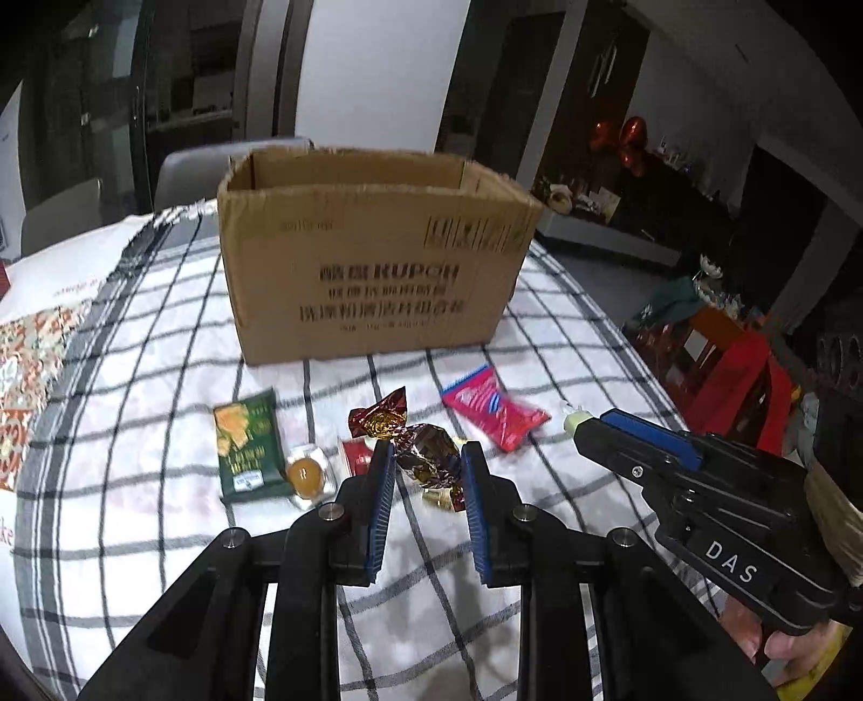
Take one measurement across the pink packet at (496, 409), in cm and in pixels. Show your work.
True size: about 7.2 cm
Opposite edges: (460, 378), (527, 435)
Size in the image = sqrt((527 - 460)^2 + (435 - 378)^2) = 88 px
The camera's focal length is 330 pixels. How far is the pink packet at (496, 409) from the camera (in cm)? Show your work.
Distance from the camera = focal length * true size / size in the image = 330 * 7.2 / 88 = 27.0 cm
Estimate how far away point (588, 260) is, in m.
2.455
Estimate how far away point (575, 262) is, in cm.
235.0
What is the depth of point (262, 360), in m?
0.252
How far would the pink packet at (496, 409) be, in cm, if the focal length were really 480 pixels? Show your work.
Distance from the camera = focal length * true size / size in the image = 480 * 7.2 / 88 = 39.3 cm
